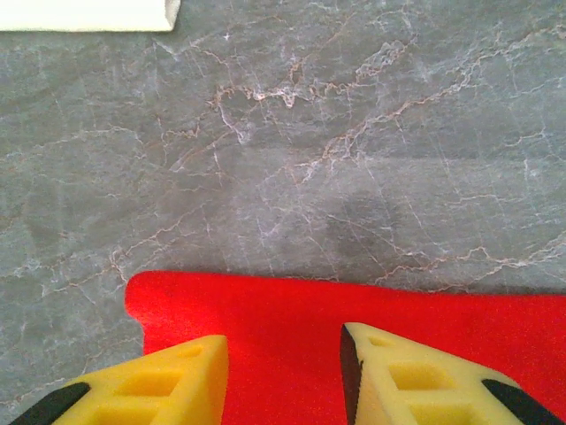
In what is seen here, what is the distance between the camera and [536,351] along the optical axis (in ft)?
0.392

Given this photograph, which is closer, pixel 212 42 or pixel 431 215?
pixel 431 215

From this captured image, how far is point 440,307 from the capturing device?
0.125m

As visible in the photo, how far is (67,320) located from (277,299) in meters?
0.108

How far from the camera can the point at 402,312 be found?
0.128m

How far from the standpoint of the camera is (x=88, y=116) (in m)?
0.168

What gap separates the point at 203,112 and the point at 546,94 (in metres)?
0.133

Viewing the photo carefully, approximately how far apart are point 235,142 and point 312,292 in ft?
0.231

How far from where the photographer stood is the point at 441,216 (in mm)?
131

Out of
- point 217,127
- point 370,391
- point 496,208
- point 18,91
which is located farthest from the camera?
point 18,91

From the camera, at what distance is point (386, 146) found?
136 millimetres

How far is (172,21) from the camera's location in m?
0.153

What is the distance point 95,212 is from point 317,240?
107mm

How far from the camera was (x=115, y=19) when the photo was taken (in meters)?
0.155

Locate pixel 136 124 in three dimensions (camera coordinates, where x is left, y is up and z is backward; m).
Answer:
(0.066, 0.041, -0.162)

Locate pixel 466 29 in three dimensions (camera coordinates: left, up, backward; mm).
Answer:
(-72, 70, -131)

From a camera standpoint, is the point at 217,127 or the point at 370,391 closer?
the point at 370,391
